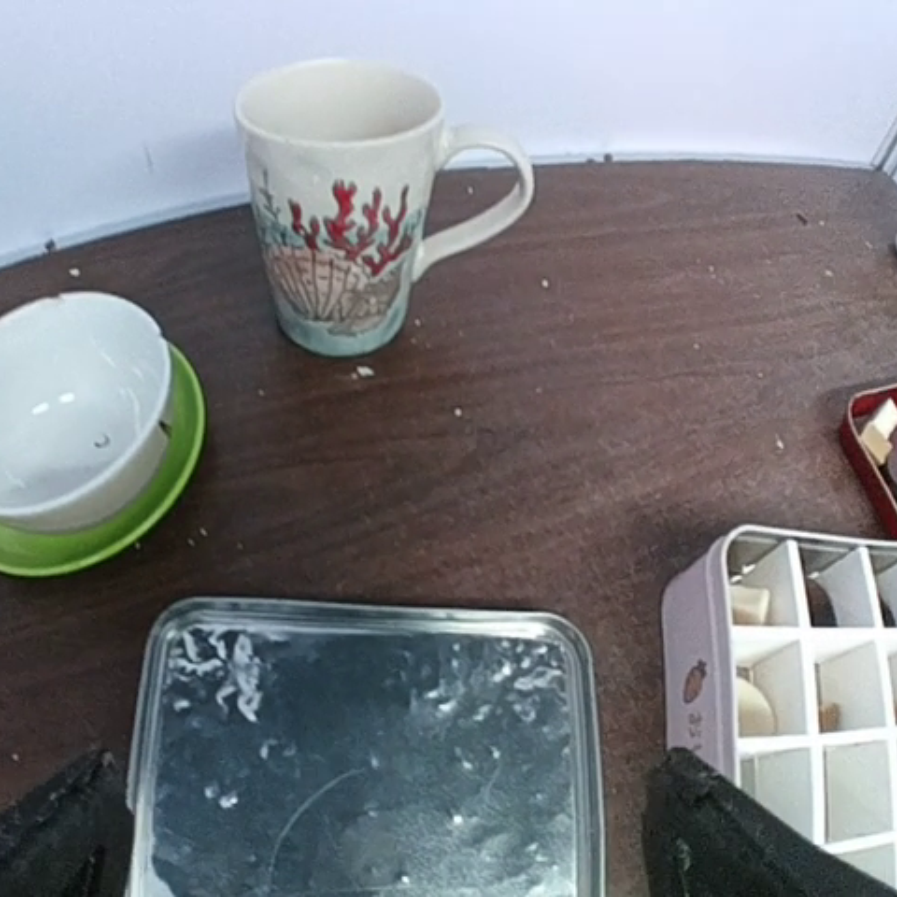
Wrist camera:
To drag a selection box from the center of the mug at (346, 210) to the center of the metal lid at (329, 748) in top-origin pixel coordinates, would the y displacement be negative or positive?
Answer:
positive
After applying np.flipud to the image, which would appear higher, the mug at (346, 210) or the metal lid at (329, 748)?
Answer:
the metal lid
